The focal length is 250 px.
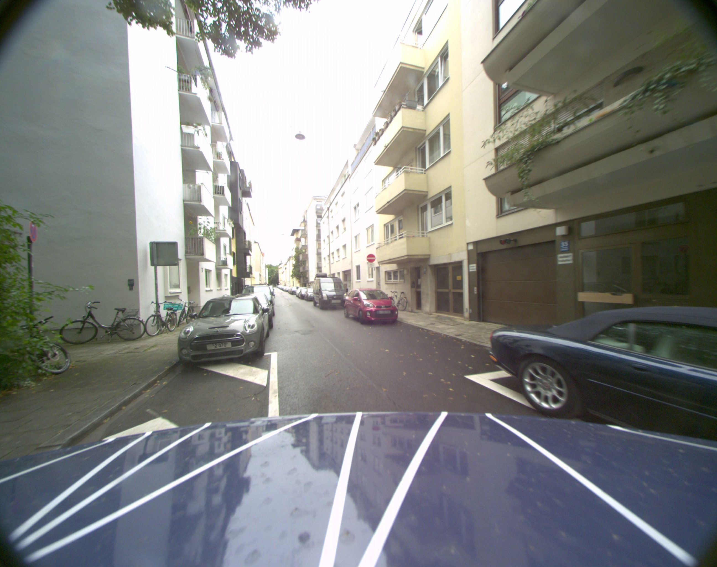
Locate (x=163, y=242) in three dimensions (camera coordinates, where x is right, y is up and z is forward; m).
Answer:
(-7.72, 1.72, 9.90)

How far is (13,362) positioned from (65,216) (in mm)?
5730

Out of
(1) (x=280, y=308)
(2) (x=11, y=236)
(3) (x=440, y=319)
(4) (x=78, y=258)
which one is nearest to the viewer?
(2) (x=11, y=236)

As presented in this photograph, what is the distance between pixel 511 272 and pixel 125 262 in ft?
39.0

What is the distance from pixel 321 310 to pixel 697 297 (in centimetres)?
1597

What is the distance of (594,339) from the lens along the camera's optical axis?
2.62m

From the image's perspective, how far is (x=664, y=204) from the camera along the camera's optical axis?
444 cm

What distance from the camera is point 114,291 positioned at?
7617mm

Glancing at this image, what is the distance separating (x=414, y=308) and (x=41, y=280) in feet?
43.7

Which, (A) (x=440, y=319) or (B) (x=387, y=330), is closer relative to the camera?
(B) (x=387, y=330)

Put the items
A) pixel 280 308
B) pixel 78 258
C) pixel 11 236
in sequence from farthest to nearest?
pixel 280 308 → pixel 78 258 → pixel 11 236

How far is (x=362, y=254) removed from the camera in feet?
70.4

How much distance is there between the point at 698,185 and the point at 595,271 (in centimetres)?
235

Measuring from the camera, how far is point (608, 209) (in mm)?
5210

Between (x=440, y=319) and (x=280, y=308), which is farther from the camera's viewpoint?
(x=280, y=308)

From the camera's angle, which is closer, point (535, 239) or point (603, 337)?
point (603, 337)

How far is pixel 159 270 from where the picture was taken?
9051 mm

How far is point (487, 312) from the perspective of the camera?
8650 mm

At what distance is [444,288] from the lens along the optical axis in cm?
1119

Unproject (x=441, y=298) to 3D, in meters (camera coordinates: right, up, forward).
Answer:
(3.65, -0.56, 11.29)

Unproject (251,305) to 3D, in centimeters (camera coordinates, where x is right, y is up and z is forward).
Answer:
(-288, -51, 668)

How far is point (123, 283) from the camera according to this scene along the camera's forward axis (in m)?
7.70

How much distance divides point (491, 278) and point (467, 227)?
2.02 m
